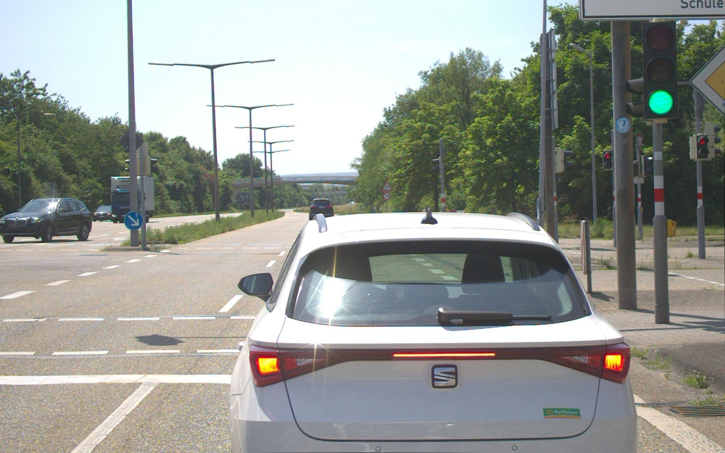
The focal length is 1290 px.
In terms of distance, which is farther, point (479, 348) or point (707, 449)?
point (707, 449)

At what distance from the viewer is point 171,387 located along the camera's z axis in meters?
10.4

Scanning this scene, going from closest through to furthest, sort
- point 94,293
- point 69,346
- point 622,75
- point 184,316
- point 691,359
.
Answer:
point 691,359, point 69,346, point 184,316, point 94,293, point 622,75

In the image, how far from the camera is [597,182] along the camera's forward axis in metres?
59.8

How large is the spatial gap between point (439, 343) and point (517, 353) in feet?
0.95

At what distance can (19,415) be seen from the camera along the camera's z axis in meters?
9.27

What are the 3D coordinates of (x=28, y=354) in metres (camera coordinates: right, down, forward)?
(-3.24, 1.29, 12.62)

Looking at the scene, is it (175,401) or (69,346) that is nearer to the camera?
(175,401)

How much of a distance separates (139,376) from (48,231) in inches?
1524

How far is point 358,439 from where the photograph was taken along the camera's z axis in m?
4.74

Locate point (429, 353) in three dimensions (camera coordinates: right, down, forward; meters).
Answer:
(0.26, 0.48, 4.78)

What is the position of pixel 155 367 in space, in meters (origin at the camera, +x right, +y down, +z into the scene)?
(-1.85, 1.31, 11.70)

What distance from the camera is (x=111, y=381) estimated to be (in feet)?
35.5

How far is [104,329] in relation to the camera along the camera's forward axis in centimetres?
1525

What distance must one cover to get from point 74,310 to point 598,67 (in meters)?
46.1

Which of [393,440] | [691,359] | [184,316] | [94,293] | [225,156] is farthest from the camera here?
[225,156]

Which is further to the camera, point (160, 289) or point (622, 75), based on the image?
point (622, 75)

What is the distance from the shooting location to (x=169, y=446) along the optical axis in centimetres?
800

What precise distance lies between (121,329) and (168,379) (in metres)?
4.37

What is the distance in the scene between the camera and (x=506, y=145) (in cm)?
6507

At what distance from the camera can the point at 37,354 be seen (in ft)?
41.5

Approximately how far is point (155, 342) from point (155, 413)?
177 inches

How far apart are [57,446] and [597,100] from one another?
54820 mm
